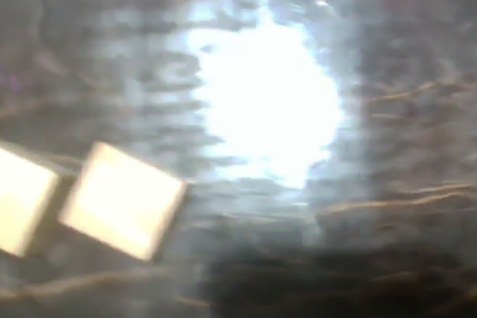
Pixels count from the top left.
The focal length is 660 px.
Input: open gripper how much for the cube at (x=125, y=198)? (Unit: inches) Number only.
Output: 1.3
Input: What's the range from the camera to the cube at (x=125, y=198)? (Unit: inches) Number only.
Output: 8.4
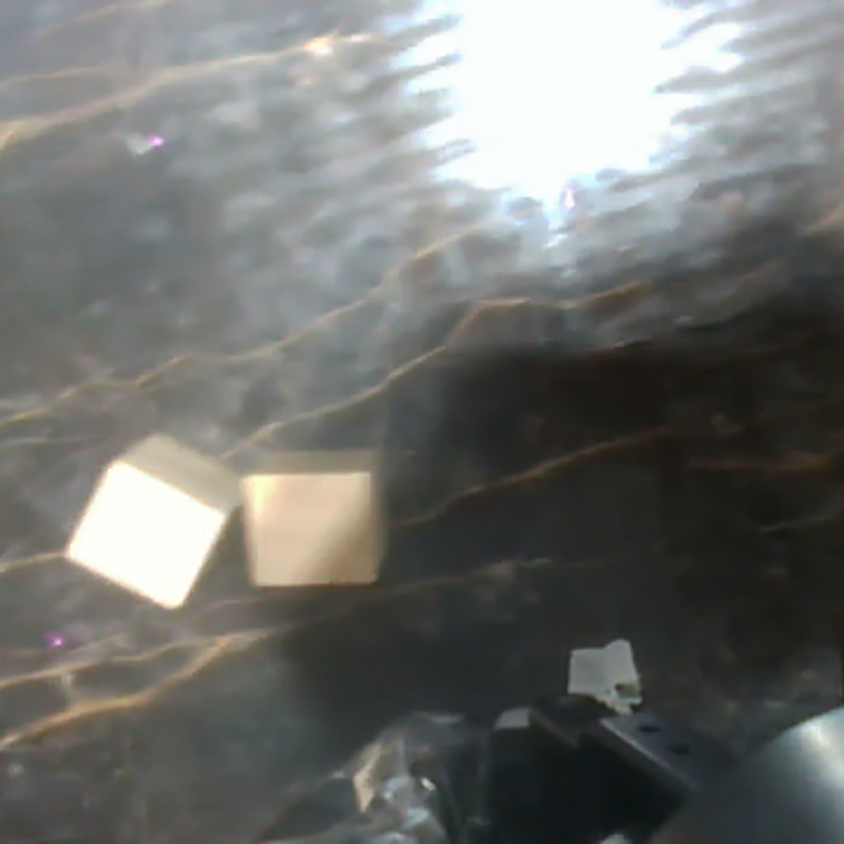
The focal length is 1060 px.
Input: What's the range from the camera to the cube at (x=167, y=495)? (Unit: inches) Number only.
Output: 10.3
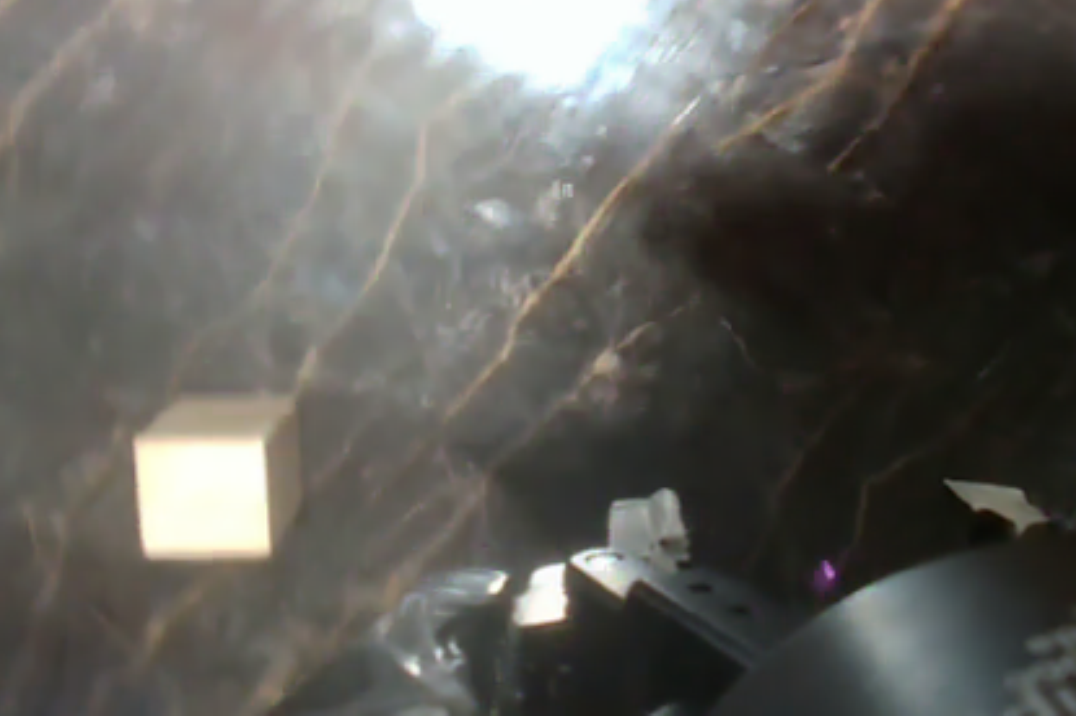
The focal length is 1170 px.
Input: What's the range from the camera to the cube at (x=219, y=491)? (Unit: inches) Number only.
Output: 10.7
